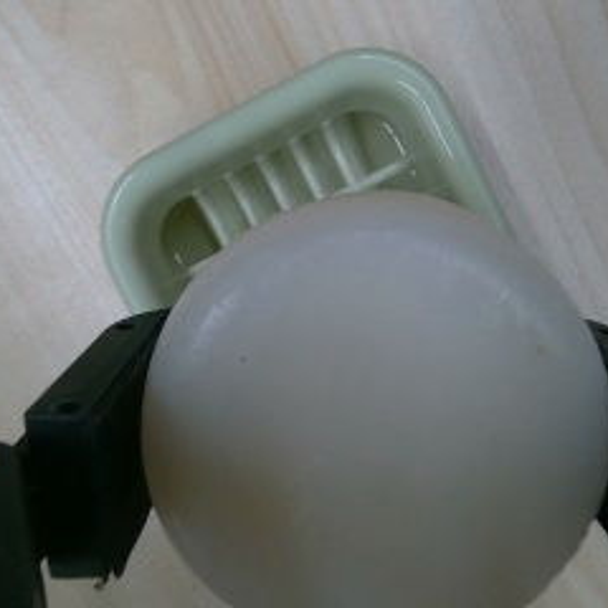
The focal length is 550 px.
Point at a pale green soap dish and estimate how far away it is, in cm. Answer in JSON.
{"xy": [350, 130], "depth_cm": 14.2}
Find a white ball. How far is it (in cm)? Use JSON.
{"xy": [381, 414], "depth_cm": 6.9}
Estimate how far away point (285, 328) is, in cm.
6.9
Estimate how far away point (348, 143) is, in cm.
14.3
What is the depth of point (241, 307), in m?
0.07
